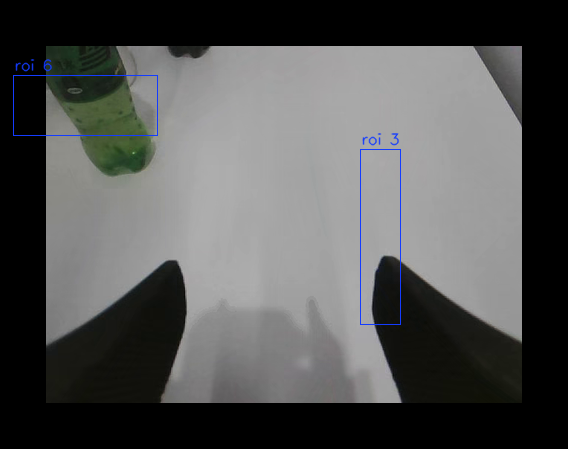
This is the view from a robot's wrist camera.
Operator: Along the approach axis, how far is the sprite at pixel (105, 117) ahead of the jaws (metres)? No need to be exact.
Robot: 0.21 metres
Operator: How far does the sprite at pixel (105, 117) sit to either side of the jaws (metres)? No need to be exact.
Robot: 0.14 metres to the left
